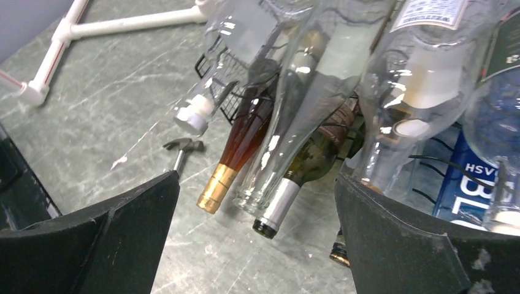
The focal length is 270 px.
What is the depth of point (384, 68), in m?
0.229
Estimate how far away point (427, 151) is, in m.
0.342
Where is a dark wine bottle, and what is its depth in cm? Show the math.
Location: (249, 127)
Edge pixels: (212, 213), (264, 91)
Span in the image = sqrt((264 - 212)^2 + (213 - 91)^2) = 133 px
Physical span: about 17.9 cm
Distance from the camera = focal length * physical span / span in the image = 270 * 17.9 / 133 = 36.3 cm
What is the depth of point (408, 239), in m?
0.071
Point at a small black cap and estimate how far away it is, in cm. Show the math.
Location: (262, 229)
Edge pixels: (253, 223), (273, 236)
Span in the image = sqrt((273 - 253)^2 + (236 - 223)^2) = 24 px
Physical span: about 2.6 cm
Distance from the camera = focal length * physical span / span in the image = 270 * 2.6 / 24 = 29.2 cm
